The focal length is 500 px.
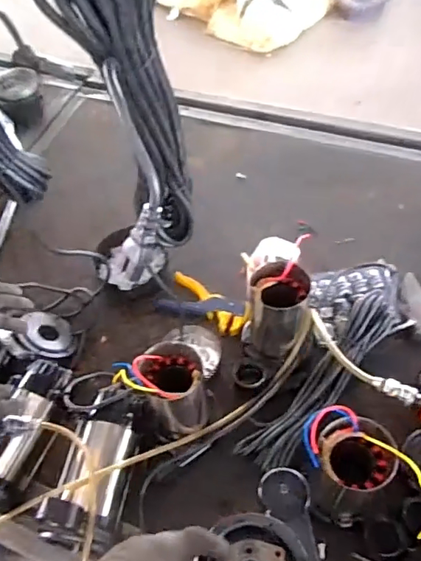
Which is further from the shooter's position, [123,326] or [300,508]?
[123,326]

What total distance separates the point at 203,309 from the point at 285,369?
0.20 metres

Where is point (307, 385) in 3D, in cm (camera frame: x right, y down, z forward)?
(15.0, 16.8, 77.7)

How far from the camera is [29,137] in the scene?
131.3 cm

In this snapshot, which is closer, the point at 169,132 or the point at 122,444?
the point at 169,132

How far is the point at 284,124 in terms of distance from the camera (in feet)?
4.07

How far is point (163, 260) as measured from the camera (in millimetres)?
977

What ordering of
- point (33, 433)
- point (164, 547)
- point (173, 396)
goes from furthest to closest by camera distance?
point (33, 433)
point (173, 396)
point (164, 547)

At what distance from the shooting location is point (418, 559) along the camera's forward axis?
627 mm

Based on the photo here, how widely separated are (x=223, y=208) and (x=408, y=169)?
1.281 feet

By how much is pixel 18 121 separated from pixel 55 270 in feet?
1.67

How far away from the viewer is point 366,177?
1.10m

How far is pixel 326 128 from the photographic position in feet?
3.99

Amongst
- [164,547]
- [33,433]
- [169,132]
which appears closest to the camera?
[164,547]

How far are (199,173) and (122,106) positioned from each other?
30.42 inches

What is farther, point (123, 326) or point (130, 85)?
point (123, 326)

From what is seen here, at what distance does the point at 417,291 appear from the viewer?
90.7 centimetres

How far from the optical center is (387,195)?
1100 mm

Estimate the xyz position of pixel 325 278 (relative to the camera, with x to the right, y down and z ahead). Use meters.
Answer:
(0.205, 0.002, 0.925)

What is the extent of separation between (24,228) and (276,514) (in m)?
0.84

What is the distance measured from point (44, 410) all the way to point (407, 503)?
547 mm

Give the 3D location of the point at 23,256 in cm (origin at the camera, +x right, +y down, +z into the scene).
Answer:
(-39.1, -4.5, 104.4)

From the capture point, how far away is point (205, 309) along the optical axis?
0.93 metres
